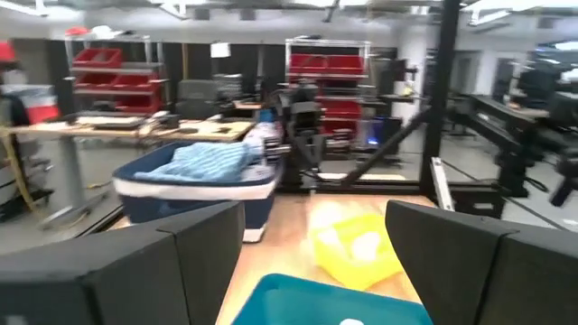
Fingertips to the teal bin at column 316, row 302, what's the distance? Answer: The separation between the fingertips and the teal bin at column 316, row 302 measures 26.2 centimeters.
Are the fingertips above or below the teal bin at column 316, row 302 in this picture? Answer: The fingertips appear above the teal bin at column 316, row 302 in the picture.
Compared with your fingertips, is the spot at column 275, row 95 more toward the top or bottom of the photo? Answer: The spot at column 275, row 95 is closer to the top edge than the fingertips.
